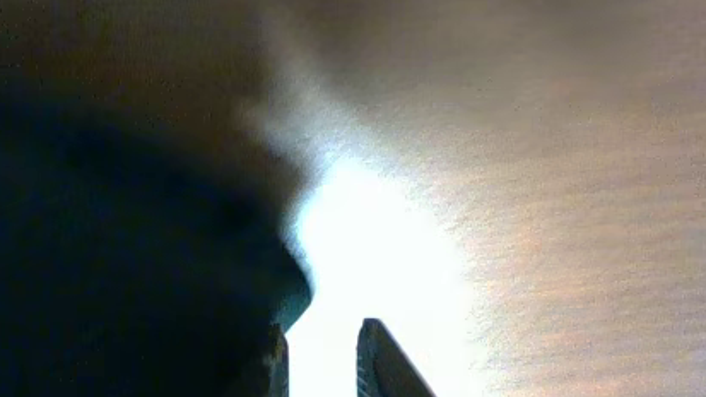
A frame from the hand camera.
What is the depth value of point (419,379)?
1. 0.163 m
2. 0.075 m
2
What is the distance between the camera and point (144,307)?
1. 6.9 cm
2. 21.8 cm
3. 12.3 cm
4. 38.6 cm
3
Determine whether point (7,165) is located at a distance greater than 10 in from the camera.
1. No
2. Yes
1
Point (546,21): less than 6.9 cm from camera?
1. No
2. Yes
1
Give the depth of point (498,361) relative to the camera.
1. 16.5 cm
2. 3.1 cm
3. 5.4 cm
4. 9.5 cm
1
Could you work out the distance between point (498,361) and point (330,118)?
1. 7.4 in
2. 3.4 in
2
